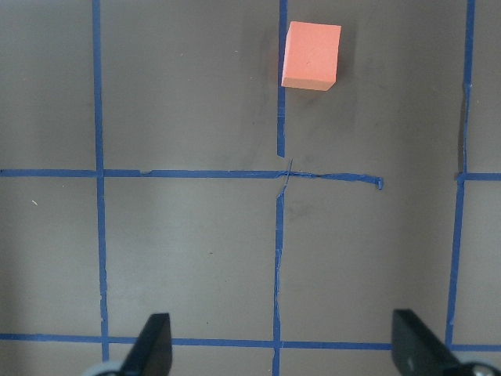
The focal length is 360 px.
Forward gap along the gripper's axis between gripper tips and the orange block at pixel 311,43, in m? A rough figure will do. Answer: ~0.27 metres
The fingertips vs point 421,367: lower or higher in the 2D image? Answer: higher
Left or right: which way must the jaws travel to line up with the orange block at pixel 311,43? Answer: right
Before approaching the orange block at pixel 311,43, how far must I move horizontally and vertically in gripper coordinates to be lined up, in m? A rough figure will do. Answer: 0.05 metres right; 0.20 metres up
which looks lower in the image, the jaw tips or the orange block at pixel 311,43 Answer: the jaw tips
